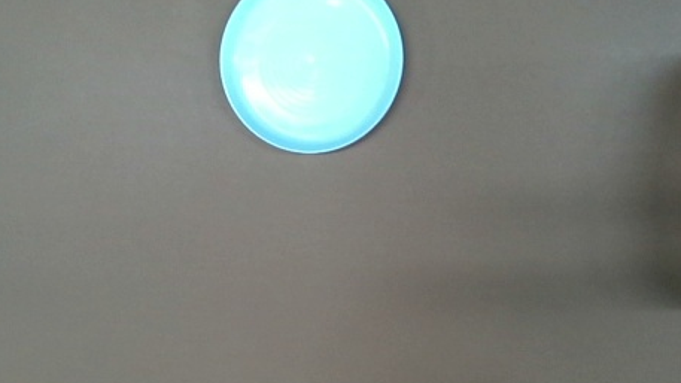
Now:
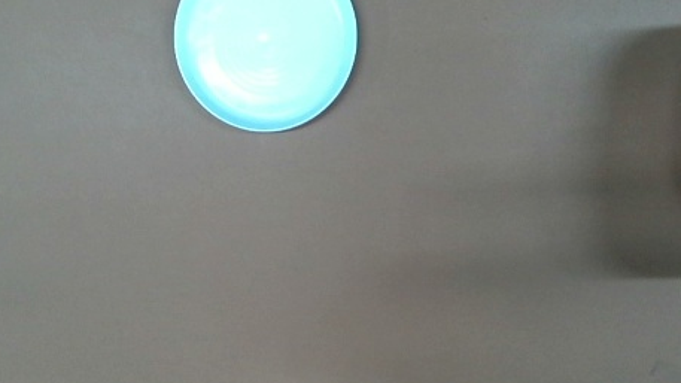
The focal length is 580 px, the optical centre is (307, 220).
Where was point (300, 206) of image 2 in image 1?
[341, 227]
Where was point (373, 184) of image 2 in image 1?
[415, 206]
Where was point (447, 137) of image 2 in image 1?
[492, 161]
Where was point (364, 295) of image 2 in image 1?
[404, 318]
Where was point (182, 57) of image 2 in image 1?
[227, 78]
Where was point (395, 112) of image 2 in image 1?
[439, 135]
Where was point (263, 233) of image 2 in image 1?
[303, 253]
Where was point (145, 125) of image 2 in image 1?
[189, 145]
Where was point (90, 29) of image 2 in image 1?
[138, 49]
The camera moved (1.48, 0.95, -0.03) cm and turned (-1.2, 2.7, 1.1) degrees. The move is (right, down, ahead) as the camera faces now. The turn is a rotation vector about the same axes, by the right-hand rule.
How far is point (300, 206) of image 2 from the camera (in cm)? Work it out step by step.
Same point in image 1: (341, 227)
Lens distortion: small
Corrected for the turn = (341, 227) rotated by (1.2, -2.7, -1.1) degrees = (314, 214)
Parallax in x = 314 - 300 = 14 px
Pixels from centre = 314 - 307 = 7 px
Depth = (focal length * move right - pixels from centre * move ahead) / parallax = (580 * 1.48 - 7 * (-0.03)) / 14 = (858.4 - (-0.21)) / 14 = 858.61 / 14 = 61.3 cm
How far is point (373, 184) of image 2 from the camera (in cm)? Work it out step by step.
Same point in image 1: (415, 206)
Lens distortion: small
Corrected for the turn = (415, 206) rotated by (1.2, -2.7, -1.1) degrees = (387, 192)
Parallax in x = 387 - 373 = 14 px
Pixels from centre = 387 - 307 = 80 px
Depth = (focal length * move right - pixels from centre * move ahead) / parallax = (580 * 1.48 - 80 * (-0.03)) / 14 = (858.4 - (-2.4)) / 14 = 860.8 / 14 = 61.5 cm
